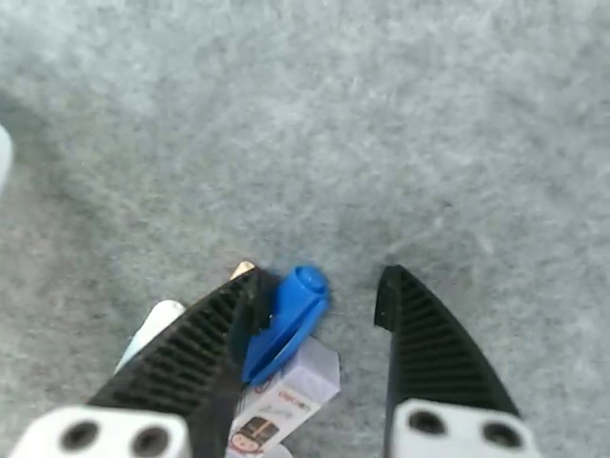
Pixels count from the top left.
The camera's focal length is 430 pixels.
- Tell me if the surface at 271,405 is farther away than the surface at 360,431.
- No.
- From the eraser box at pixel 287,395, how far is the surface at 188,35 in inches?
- 3.9 inches.
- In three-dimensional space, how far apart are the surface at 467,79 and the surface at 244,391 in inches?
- 4.1 inches.
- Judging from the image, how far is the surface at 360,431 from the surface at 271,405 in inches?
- 1.7 inches.
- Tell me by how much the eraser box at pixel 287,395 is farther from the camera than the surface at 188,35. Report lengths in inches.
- 0.9 inches.
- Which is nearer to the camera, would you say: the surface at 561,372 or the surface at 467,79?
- The surface at 467,79.
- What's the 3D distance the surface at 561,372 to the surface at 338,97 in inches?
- 4.3 inches.
